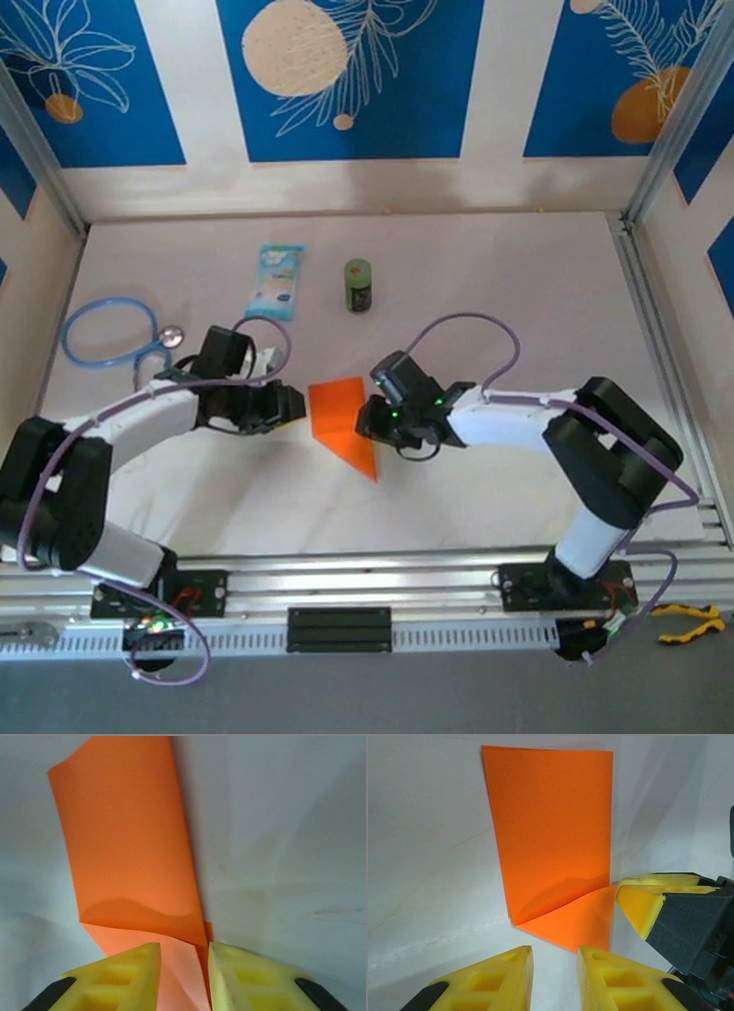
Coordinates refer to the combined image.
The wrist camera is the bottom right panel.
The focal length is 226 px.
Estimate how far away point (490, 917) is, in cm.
13.3
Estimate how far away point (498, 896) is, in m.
0.13
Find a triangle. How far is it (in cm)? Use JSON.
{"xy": [576, 922], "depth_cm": 18.6}
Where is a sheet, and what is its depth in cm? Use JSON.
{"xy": [551, 833], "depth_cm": 15.0}
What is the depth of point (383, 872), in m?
0.09
